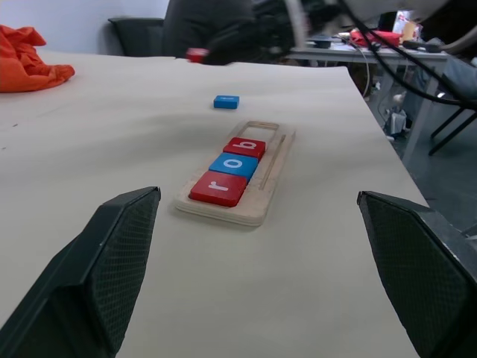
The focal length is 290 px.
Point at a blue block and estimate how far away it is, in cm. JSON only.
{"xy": [225, 101], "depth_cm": 40.2}
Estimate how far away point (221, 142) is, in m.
0.299
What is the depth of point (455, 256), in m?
0.060
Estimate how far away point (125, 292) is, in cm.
7.1
